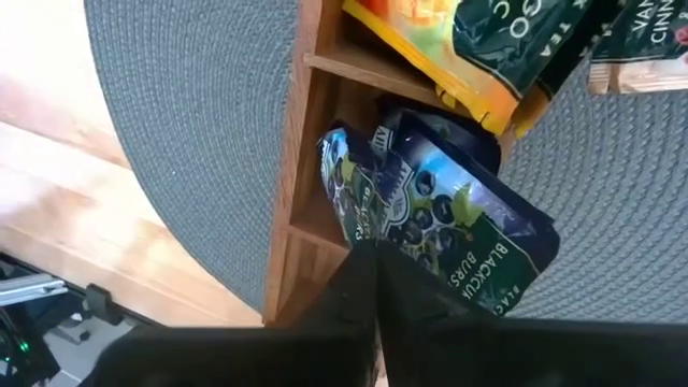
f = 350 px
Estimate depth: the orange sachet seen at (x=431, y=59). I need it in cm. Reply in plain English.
The depth is 9.8 centimeters.
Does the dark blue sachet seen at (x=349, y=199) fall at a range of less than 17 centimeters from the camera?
yes
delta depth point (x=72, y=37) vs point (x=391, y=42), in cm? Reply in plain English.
Point (x=72, y=37) is farther by 10.2 centimeters.
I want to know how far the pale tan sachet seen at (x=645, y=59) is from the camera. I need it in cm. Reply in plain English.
Its depth is about 12.4 centimeters.
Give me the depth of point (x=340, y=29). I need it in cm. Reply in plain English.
About 12.1 centimeters.
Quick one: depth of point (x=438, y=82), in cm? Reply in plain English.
Approximately 9.7 centimeters.
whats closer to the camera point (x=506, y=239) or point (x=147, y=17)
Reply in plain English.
Point (x=506, y=239) sits closer.
